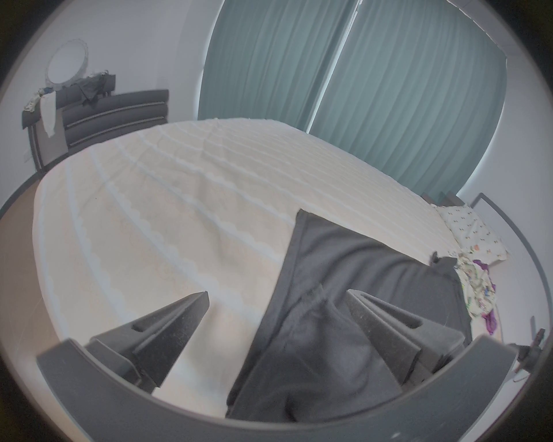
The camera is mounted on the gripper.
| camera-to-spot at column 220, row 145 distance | 394 millimetres |
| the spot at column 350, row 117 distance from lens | 1129 millimetres |
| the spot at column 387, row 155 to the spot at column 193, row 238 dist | 1684 millimetres |
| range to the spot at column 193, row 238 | 166 millimetres |
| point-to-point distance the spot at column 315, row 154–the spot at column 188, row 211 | 583 millimetres |
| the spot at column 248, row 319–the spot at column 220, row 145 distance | 437 millimetres |
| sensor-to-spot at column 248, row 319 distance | 123 millimetres |
